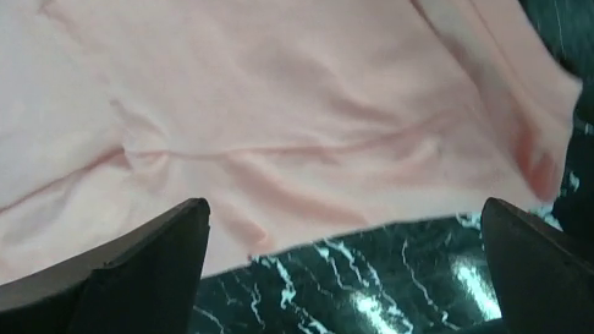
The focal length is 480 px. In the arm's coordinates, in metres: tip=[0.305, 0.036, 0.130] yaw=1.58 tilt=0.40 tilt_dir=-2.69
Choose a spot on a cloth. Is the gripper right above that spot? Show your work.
Cloth: at (231, 54)
Spot straight below the gripper: (385, 79)
Gap right in the image ≈ -0.085 m
Gap up in the image ≈ 0.008 m
Image right, in the arm's axes = (cos(yaw), sin(yaw)) = (cos(1.58), sin(1.58)) = (-0.009, 1.000)
Image up, in the arm's axes = (-sin(yaw), cos(yaw)) = (-1.000, -0.009)
Move = gap right * image right + gap up * image up = -0.085 * (-0.009, 1.000) + 0.008 * (-1.000, -0.009) = (-0.007, -0.085) m
Target = tip + move = (0.305, 0.036) + (-0.007, -0.085) = (0.298, -0.049) m
Distance to move = sqrt((-0.007)^2 + (-0.085)^2) = 0.085 m
Lined up (within 0.02 m)? 0.085 >= 0.02, so no
